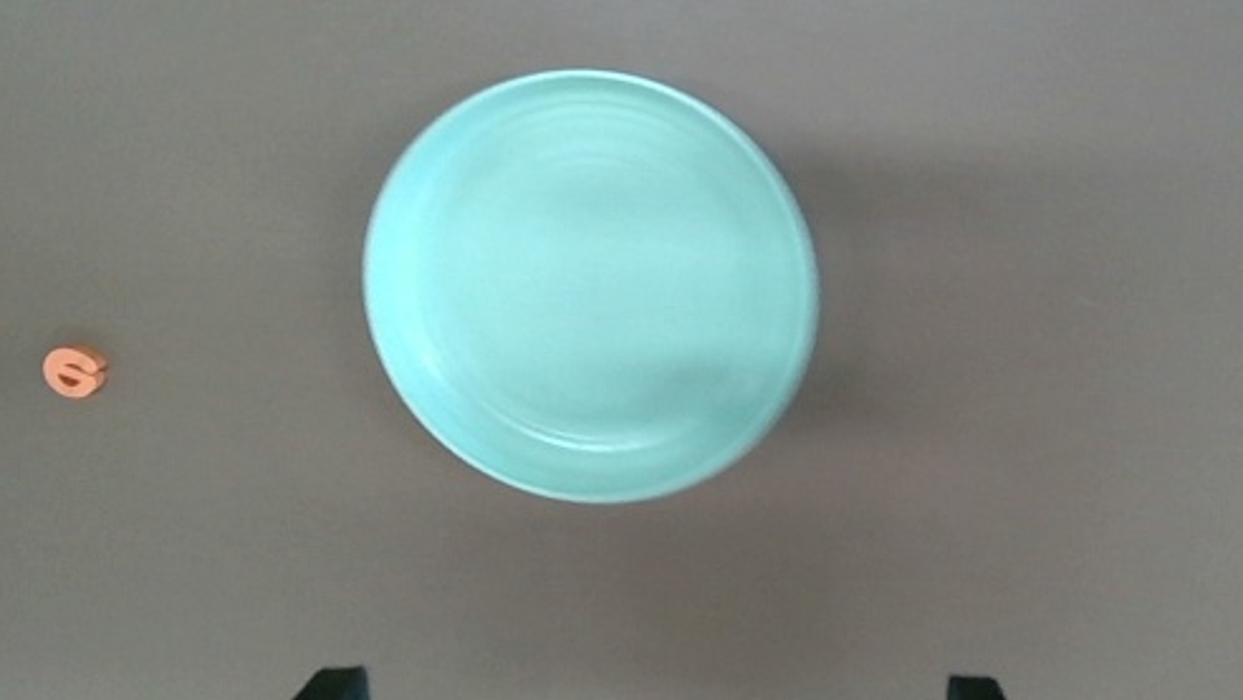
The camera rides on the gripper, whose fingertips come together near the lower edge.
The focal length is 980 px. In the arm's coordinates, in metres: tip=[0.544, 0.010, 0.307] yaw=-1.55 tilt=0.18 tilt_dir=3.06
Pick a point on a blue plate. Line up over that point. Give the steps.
Blue plate: at (592, 291)
Spot straight below the gripper: (712, 282)
Error right in the image: about -0.056 m
Error up in the image: about -0.004 m
Image right, in the arm's axes = (cos(yaw), sin(yaw)) = (cos(-1.55), sin(-1.55)) = (0.021, -1.000)
Image up, in the arm's axes = (-sin(yaw), cos(yaw)) = (1.000, 0.021)
Move = error right * image right + error up * image up = -0.056 * (0.021, -1.000) + (-0.004) * (1.000, 0.021) = (-0.005, 0.056) m
New position = tip + move = (0.544, 0.010) + (-0.005, 0.056) = (0.539, 0.066) m
Length of the move = sqrt((-0.005)^2 + 0.056^2) = 0.056 m
Lined up before the move (within 0.02 m)? 0.056 >= 0.02, so no
